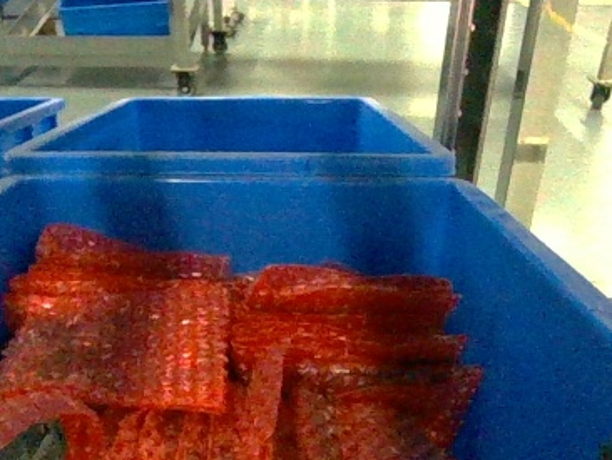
**Say how far the point at (520,141) is from the point at (343,213). (Unit: inches)**
13.7

**Say how far the point at (2,378) is from the point at (255,347). (Unit: inches)**
5.7

**Say how far the point at (74,253) is from the point at (438,270). (Unit: inches)**
10.7

